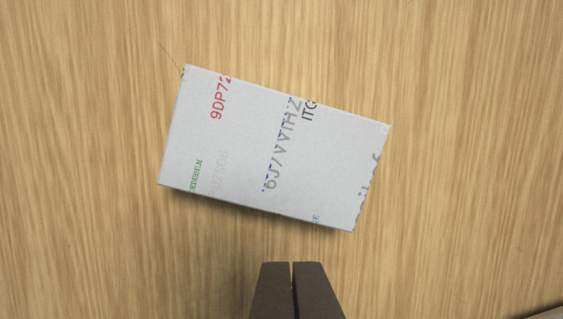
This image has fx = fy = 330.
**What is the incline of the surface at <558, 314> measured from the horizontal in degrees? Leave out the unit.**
66

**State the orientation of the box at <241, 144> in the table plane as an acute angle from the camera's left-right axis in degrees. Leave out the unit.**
17

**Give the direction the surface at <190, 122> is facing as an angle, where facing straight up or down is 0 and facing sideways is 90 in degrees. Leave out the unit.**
0

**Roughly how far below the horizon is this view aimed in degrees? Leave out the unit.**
76

